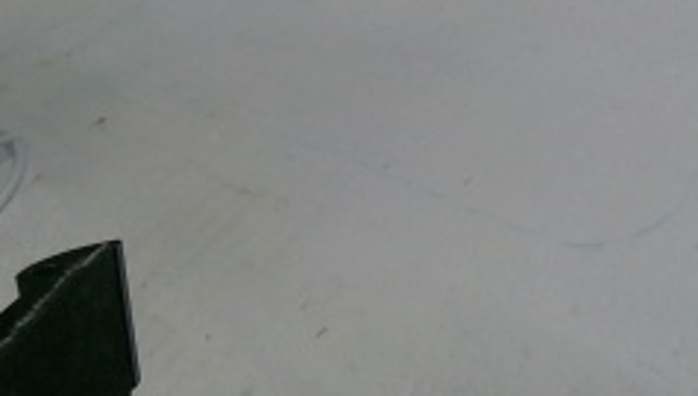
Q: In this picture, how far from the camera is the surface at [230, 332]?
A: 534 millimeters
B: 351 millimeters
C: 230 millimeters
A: C
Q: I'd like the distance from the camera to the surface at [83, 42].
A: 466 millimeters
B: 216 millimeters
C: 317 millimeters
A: A
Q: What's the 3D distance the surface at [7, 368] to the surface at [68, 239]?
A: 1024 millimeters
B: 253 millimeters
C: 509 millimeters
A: B
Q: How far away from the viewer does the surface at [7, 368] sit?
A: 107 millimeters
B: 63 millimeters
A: B
